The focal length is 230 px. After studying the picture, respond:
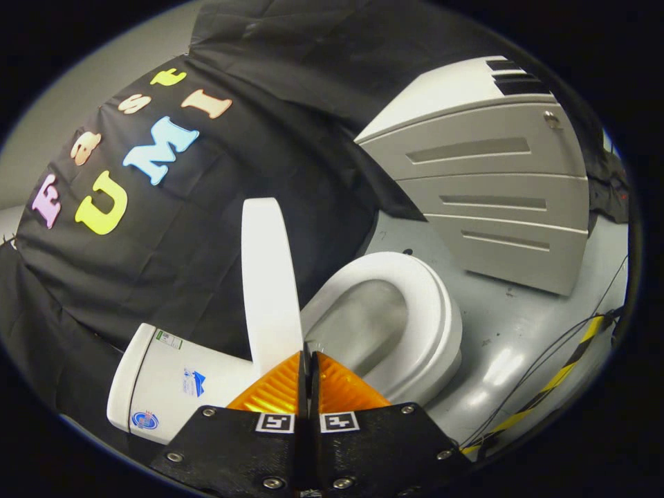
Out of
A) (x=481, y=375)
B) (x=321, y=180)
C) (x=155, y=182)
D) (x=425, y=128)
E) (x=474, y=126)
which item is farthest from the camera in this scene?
(x=321, y=180)

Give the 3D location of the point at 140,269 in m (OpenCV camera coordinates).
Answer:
(-0.854, 0.094, 0.743)

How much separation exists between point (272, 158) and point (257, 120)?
0.264m

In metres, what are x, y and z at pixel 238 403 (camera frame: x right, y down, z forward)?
(-0.041, 0.080, 0.073)

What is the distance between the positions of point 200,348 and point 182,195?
30.20 inches

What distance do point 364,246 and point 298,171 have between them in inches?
22.11

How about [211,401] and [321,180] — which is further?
[321,180]

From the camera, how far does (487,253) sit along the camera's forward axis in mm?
456

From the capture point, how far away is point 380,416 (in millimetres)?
61

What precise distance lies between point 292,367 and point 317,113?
1130 mm

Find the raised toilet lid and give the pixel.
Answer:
(270, 283)

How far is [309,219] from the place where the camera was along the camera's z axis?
1102 millimetres

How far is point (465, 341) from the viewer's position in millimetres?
522

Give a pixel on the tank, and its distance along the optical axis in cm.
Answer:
(167, 386), 25.7 cm

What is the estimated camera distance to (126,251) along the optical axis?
71.2 cm

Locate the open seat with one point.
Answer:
[423,326]

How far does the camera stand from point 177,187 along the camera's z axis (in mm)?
811

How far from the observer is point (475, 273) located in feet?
2.077

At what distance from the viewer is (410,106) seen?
12.14 inches

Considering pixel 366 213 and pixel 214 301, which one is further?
pixel 366 213
